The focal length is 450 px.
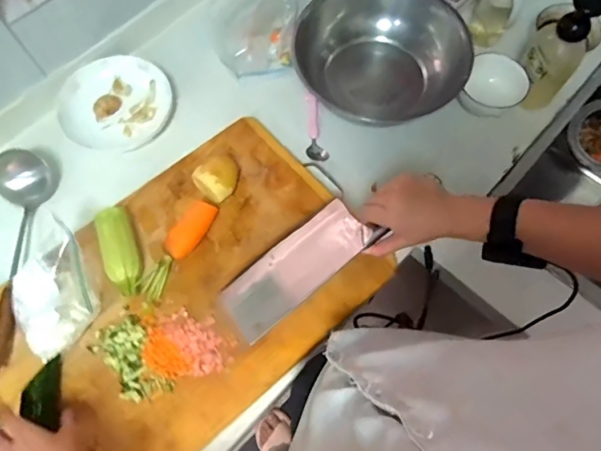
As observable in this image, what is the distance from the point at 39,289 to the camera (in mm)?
601

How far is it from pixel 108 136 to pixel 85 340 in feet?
1.12

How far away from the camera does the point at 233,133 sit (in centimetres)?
75.0

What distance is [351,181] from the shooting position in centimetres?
75.8

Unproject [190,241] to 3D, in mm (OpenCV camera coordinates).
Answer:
(-161, 23, 658)

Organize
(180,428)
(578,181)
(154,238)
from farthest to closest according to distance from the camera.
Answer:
(578,181) > (154,238) > (180,428)

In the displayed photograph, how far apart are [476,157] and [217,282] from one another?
485 mm

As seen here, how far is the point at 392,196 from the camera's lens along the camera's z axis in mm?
533

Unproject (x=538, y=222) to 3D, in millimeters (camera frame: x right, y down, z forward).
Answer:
(236, -3, 445)

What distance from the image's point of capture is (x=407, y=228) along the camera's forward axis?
1.742 feet

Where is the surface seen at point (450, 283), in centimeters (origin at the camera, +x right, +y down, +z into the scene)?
(24.1, 9.3, 72.4)

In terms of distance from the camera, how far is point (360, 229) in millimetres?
575

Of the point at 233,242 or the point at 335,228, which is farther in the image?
the point at 233,242

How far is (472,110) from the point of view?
2.521ft

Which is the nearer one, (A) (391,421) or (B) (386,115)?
(A) (391,421)

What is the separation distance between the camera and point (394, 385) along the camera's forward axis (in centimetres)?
39.6

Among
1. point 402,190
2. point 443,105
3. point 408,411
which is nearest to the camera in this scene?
point 408,411

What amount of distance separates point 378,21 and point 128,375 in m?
0.69

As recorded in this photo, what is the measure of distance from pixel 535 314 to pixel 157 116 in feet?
2.24

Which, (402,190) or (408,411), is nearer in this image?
(408,411)

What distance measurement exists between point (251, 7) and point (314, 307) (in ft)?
1.51

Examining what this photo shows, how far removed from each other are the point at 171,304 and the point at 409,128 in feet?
1.62

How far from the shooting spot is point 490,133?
77.4 centimetres
